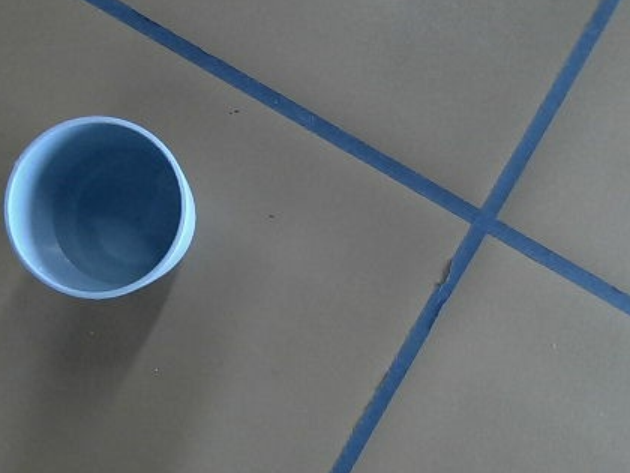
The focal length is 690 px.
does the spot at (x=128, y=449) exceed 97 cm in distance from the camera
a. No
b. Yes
a

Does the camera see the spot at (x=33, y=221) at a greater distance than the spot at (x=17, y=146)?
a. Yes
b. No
b

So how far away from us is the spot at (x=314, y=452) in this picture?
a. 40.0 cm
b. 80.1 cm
a

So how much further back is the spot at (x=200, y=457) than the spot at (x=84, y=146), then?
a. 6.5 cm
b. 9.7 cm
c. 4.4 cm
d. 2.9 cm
a

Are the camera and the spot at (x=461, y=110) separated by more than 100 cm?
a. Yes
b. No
b

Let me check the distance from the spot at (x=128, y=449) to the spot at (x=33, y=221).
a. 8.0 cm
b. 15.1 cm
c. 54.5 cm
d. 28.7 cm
b

